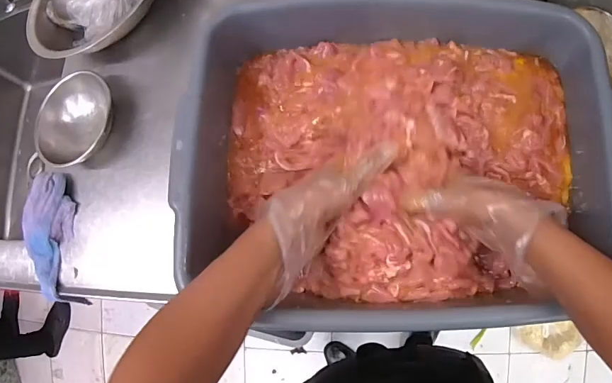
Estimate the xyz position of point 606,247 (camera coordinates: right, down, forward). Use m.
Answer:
(0.336, 0.055, 0.406)

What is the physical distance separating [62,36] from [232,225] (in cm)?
54.4

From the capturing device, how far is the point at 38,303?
61.00 inches

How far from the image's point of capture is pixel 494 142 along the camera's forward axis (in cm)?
51.5

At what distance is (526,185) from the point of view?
0.501 meters

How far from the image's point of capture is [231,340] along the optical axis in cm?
36.2

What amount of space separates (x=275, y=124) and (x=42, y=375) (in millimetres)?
1711

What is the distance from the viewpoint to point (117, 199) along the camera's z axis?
0.664 meters

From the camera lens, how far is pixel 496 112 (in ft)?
1.685

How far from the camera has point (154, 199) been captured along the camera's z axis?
2.133ft

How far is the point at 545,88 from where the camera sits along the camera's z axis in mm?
510

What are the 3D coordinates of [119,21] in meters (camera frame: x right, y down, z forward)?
(-0.312, -0.281, 0.632)

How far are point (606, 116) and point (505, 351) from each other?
1.125 meters

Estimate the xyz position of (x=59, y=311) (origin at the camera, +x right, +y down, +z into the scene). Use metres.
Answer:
(-1.026, 0.437, 1.529)

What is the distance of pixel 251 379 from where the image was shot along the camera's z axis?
1.391 meters
